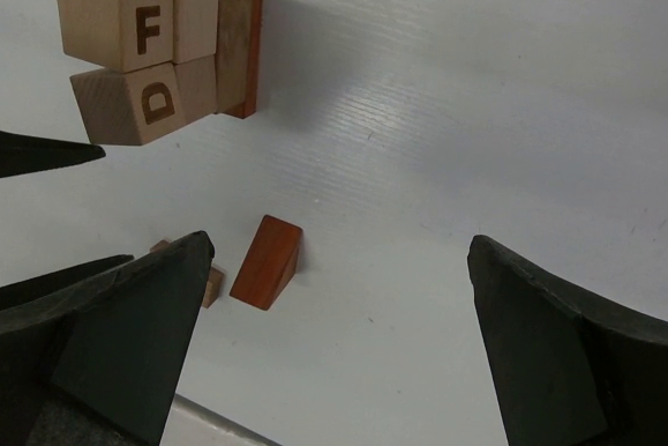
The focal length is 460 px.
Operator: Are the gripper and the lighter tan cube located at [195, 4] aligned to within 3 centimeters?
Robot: No
